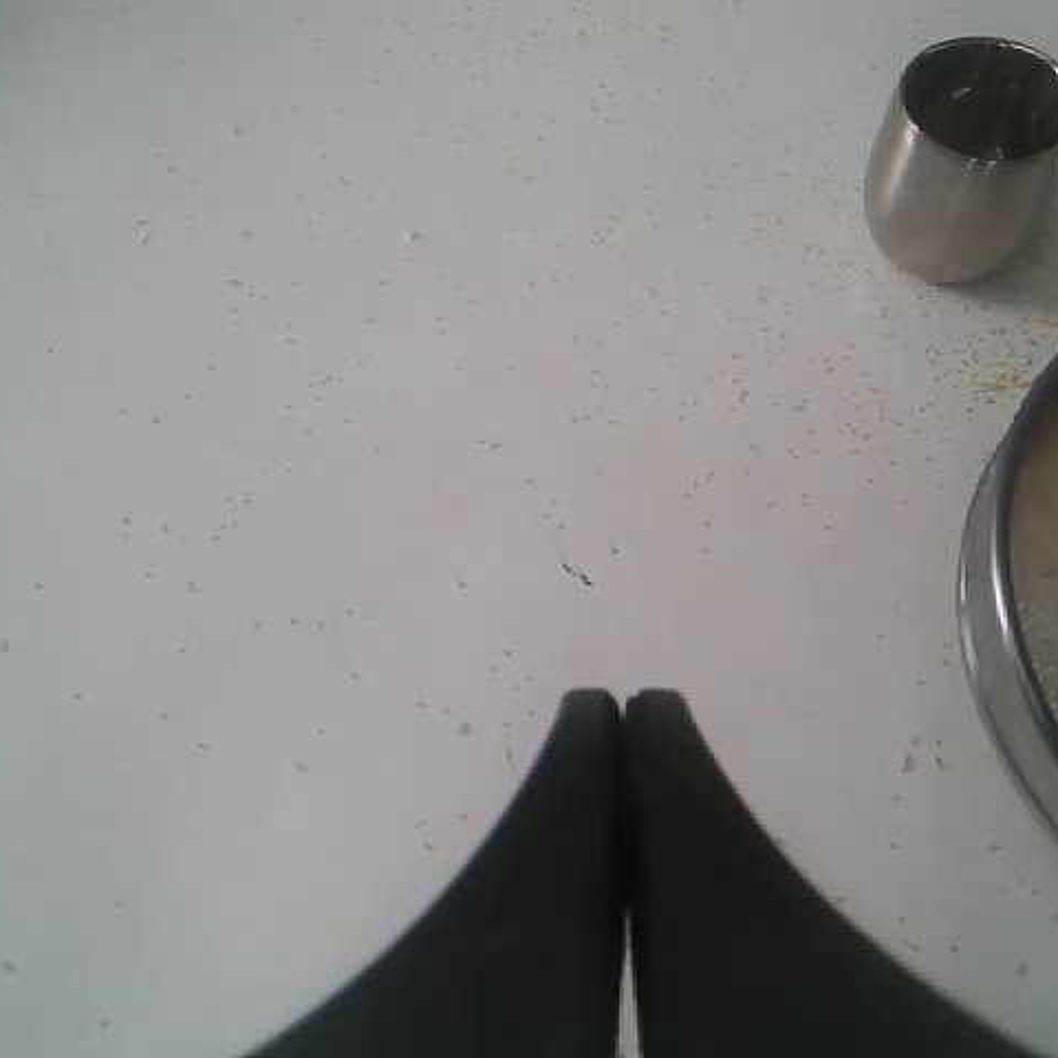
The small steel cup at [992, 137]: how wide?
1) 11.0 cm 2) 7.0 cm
2
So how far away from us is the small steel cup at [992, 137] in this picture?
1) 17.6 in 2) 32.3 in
1
